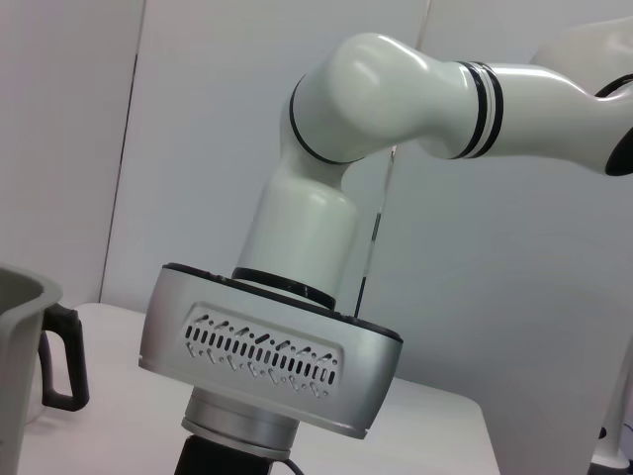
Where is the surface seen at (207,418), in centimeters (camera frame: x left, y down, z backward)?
(5.3, 9.1, -31.3)

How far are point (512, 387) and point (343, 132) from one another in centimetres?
67.9

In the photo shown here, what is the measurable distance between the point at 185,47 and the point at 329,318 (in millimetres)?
675

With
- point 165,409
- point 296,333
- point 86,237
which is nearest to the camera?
point 296,333

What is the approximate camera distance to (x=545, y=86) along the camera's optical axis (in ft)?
1.250

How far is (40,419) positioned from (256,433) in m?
0.335

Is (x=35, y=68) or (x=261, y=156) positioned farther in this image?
(x=261, y=156)

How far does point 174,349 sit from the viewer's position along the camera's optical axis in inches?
11.87

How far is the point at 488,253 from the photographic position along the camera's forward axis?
2.860ft

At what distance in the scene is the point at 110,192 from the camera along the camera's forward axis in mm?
894

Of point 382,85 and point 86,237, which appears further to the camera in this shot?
point 86,237

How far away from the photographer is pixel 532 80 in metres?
0.381

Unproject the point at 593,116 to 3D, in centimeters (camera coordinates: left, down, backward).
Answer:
(-18.1, -8.0, -38.9)

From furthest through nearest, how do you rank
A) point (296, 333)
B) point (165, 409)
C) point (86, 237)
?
point (86, 237) → point (165, 409) → point (296, 333)

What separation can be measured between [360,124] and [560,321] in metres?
0.659

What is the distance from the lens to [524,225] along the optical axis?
33.89 inches

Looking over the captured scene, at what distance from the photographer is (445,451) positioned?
2.175ft

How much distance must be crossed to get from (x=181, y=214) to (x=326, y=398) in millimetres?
648

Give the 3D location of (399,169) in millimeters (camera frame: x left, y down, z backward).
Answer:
(-128, -104, -869)

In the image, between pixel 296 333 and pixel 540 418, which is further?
pixel 540 418

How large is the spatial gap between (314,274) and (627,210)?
66.6cm

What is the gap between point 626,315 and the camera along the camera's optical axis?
0.865 meters

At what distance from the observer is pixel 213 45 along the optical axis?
86.3 centimetres
